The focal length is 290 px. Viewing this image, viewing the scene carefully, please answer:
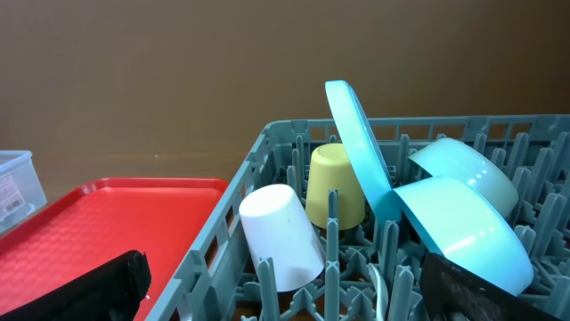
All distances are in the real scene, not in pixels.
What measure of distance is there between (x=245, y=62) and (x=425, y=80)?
0.35 m

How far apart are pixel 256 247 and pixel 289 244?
0.101ft

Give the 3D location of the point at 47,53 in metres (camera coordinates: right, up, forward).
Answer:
(-0.513, 0.233, 0.625)

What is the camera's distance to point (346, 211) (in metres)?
0.33

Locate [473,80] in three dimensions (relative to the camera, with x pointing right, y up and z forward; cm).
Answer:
(35.5, 14.6, 53.1)

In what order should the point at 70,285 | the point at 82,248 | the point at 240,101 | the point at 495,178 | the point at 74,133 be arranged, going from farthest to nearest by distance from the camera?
the point at 74,133
the point at 240,101
the point at 82,248
the point at 495,178
the point at 70,285

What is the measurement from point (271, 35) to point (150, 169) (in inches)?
14.52

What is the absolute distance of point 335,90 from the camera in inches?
11.42

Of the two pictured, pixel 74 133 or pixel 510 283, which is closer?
pixel 510 283

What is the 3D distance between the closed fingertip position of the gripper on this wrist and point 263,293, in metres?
0.17

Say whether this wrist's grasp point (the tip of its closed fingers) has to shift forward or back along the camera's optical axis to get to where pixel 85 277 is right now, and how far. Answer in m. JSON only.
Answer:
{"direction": "back", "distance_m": 0.024}

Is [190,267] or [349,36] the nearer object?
[190,267]

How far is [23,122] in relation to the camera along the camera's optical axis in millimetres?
713

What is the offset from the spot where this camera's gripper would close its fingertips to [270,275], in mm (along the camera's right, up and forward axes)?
(-10, -61, 145)

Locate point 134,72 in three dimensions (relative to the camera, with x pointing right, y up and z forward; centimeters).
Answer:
(-31.6, 18.7, 61.7)

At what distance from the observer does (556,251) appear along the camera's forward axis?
0.31 m

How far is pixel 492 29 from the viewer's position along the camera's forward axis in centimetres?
49.4

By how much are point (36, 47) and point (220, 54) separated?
41.5 centimetres

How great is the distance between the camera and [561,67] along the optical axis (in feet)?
1.65

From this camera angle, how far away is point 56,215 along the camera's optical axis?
1.541ft

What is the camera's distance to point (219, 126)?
2.106ft

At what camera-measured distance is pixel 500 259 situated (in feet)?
0.64

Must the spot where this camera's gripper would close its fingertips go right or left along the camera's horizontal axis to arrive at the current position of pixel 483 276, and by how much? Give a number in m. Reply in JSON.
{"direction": "right", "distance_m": 0.136}

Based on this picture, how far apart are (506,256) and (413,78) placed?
42.4cm

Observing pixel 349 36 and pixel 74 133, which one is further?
pixel 74 133

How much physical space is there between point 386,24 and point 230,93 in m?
0.33

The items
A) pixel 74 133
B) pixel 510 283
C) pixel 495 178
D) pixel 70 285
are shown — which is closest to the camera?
pixel 70 285
